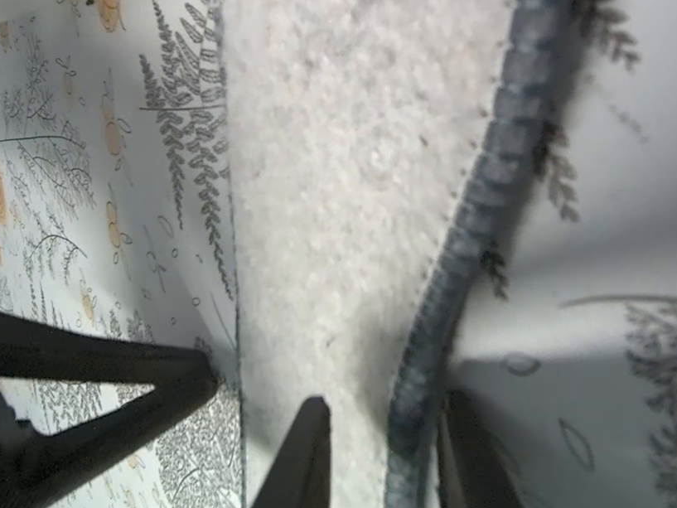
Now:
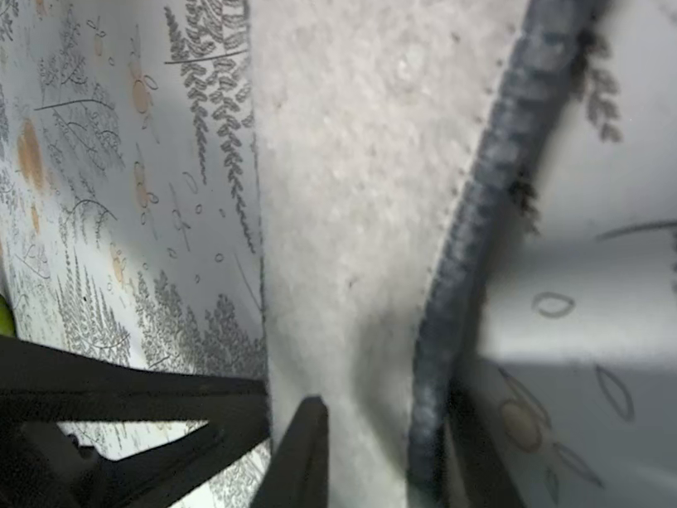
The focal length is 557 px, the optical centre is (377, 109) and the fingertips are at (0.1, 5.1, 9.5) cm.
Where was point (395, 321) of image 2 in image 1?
[370, 380]
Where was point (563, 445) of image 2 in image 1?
[531, 491]
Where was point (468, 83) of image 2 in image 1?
[435, 183]
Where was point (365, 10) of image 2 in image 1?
[339, 102]
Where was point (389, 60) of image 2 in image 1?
[362, 150]
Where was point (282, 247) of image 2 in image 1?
[259, 301]
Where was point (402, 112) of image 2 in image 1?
[375, 196]
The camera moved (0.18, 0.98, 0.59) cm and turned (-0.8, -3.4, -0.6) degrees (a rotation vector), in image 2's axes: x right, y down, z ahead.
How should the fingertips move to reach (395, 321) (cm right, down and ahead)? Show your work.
Same point in image 1: (370, 380)
Lens distortion: small, but non-square pixels can throw off triangulation
Depth ≈ 9.5 cm
Right of the camera ≈ 0.3 cm
Down from the camera ≈ 3.4 cm
Offset = (right, down, depth) - fingertips = (0.3, 3.4, 9.5) - (0.1, 5.1, 9.5) = (0.2, -1.7, 0.0) cm
Between the fingers? maybe
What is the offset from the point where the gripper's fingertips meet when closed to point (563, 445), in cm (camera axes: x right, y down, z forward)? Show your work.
Same point in image 1: (531, 491)
Lens distortion: small, but non-square pixels can throw off triangulation
Depth ≈ 8.0 cm
Right of the camera ≈ 2.7 cm
Down from the camera ≈ 4.5 cm
Offset = (right, down, depth) - fingertips = (2.7, 4.5, 8.0) - (0.1, 5.1, 9.5) = (2.6, -0.6, -1.5) cm
Between the fingers? maybe
